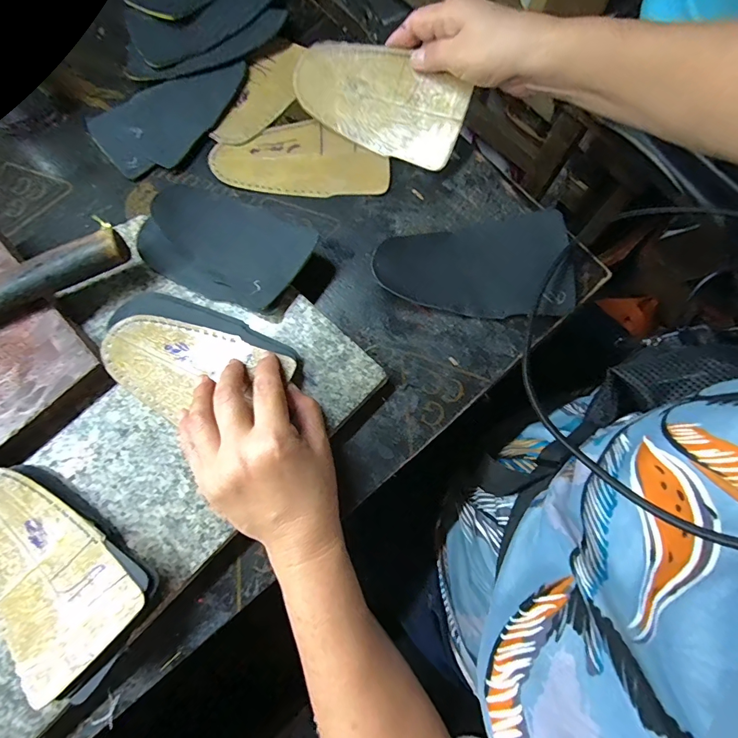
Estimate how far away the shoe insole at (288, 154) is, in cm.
38.6
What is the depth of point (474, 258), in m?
0.337
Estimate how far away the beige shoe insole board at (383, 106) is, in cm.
36.9
